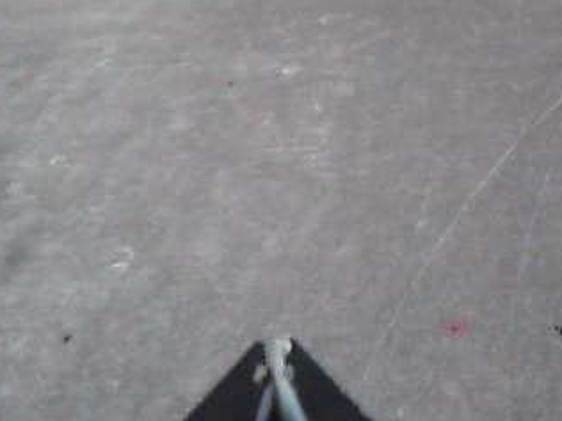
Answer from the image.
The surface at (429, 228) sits 14.0 inches from the camera.
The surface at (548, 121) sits 16.3 inches from the camera.
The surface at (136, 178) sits 17.3 inches from the camera.
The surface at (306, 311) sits 12.8 inches from the camera.
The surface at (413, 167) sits 15.8 inches from the camera.
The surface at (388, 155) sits 16.3 inches from the camera.
